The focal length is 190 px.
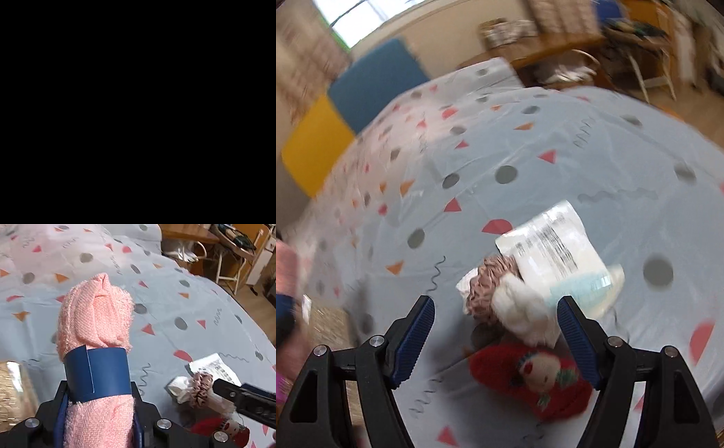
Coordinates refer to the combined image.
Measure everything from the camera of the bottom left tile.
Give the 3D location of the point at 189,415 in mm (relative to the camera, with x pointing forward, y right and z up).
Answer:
(280, 86, -123)

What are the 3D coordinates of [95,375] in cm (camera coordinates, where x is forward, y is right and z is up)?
(9.3, -2.1, -1.9)

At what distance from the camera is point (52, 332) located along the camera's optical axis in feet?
0.979

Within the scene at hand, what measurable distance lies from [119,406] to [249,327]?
0.526 meters

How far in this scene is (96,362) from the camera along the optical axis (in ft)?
0.312

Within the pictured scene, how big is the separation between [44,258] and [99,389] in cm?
41.0

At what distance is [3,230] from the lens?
0.451 meters

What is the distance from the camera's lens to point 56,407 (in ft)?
0.274

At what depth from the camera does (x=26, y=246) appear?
39.4cm

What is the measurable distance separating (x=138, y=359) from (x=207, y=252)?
5.192 ft

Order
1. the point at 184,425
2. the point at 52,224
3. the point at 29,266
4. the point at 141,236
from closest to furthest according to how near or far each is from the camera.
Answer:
the point at 184,425 < the point at 29,266 < the point at 52,224 < the point at 141,236

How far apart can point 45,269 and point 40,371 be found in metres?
0.250

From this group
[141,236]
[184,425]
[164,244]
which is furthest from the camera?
[164,244]

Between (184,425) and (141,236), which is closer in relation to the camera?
(184,425)

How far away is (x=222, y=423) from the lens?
249mm

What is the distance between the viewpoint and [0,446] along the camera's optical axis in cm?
5.4

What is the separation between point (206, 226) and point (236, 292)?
0.796m

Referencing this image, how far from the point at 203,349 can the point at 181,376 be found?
101mm

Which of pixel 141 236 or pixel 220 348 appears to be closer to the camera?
pixel 220 348

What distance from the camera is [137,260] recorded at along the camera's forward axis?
0.514 m

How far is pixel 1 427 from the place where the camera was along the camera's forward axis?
0.110 meters

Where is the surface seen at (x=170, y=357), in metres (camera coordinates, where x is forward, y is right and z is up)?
(0.342, 0.059, -0.038)

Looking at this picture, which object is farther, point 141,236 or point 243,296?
point 243,296
